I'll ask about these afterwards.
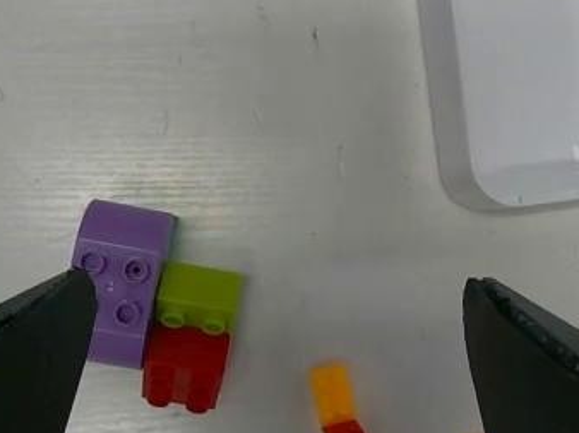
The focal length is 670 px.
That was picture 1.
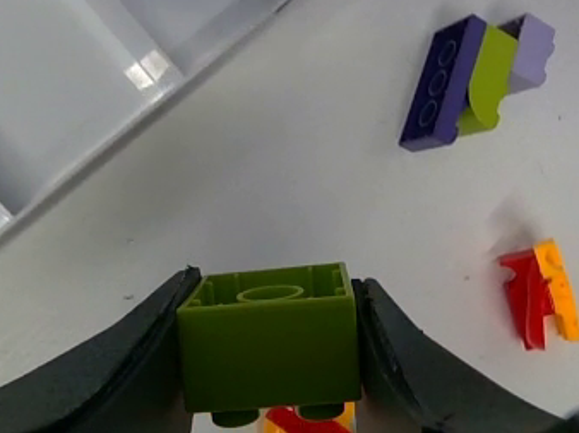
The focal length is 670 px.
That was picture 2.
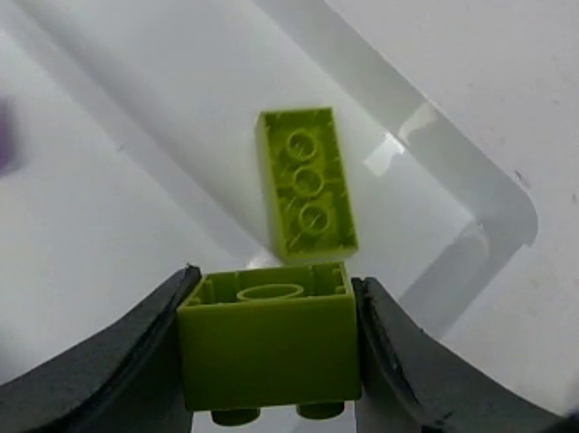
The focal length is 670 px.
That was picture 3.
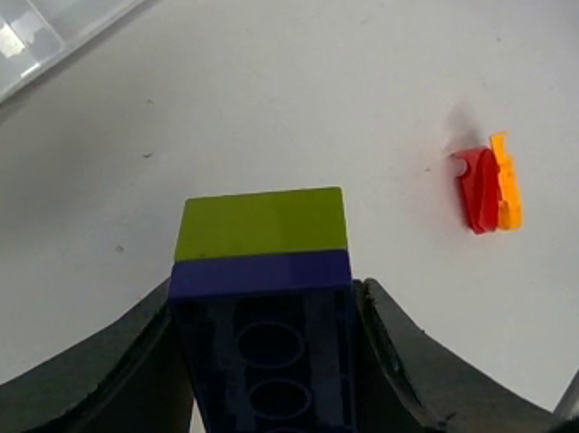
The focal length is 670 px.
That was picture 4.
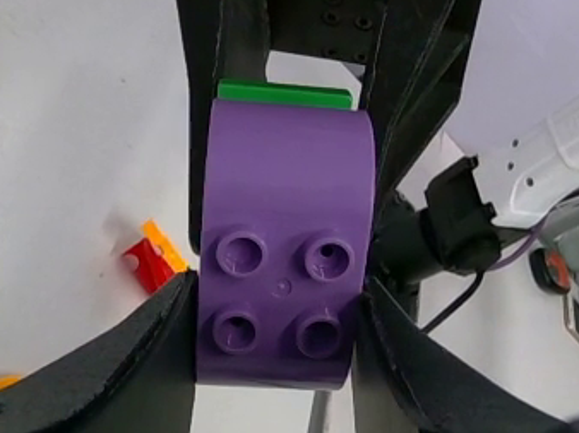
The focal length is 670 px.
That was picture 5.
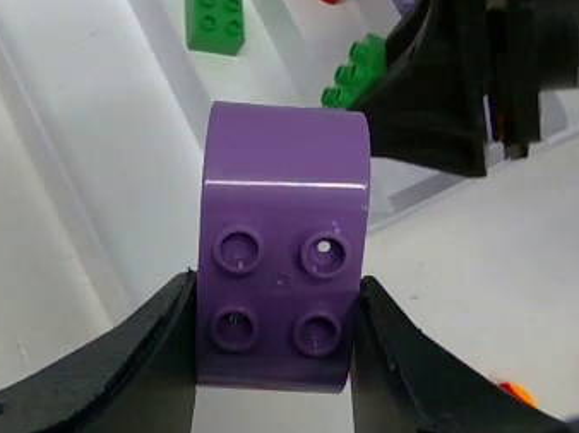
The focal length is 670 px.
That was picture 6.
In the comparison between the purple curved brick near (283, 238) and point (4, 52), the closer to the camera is the purple curved brick near (283, 238).
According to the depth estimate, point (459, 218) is 19 inches from the camera.
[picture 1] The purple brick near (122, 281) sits 10 inches from the camera.
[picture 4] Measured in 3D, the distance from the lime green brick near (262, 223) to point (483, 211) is 11 inches.
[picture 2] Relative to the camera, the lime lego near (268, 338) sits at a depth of 5 inches.
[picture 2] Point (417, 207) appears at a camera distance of 13 inches.
